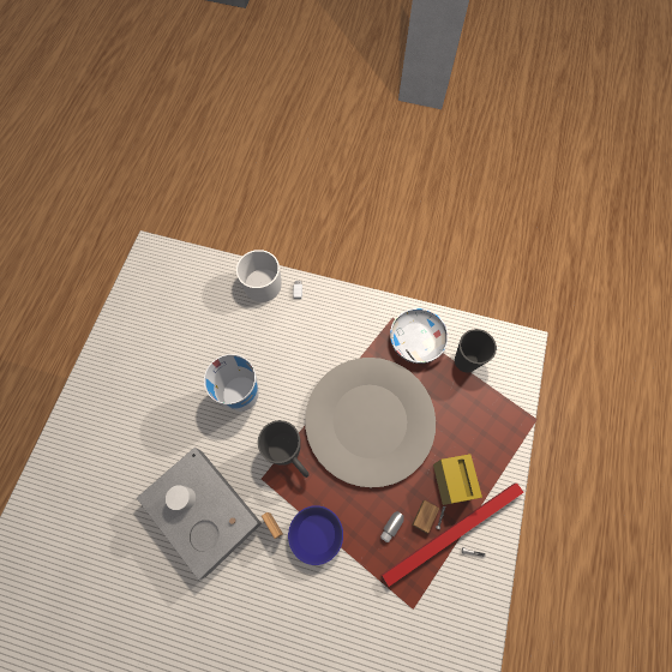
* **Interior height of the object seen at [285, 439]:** 0.08 metres
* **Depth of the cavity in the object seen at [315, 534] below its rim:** 0.03 metres
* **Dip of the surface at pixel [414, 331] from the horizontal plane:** 0 degrees
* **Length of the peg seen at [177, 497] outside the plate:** 0.04 metres
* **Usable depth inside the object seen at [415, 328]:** 0.03 metres
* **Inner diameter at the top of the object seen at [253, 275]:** 0.08 metres
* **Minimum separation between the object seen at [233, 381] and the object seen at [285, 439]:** 0.05 metres
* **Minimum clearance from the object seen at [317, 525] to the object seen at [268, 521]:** 0.01 metres
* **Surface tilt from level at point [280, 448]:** 0 degrees
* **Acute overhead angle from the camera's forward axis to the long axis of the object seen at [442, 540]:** 59 degrees
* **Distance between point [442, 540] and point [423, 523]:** 0.04 metres
